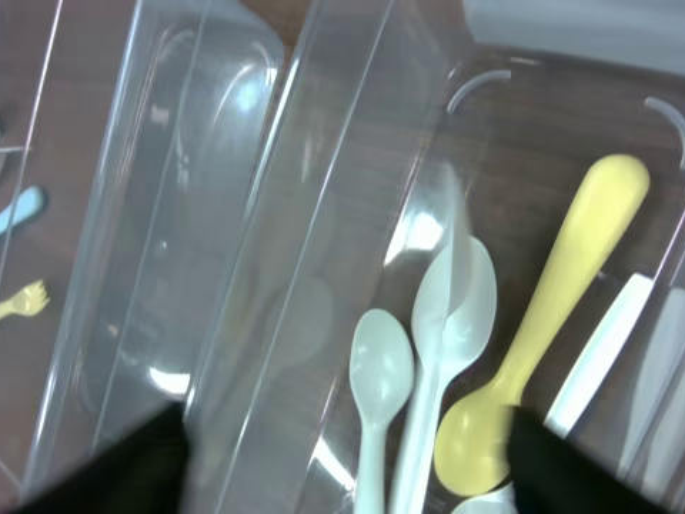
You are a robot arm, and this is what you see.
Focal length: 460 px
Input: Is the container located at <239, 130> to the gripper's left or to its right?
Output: left
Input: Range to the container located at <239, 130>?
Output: roughly 284 millimetres
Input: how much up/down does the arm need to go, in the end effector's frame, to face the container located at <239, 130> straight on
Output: 23 millimetres up
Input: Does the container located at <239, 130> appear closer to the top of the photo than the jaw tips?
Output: yes
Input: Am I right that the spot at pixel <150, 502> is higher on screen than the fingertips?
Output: no
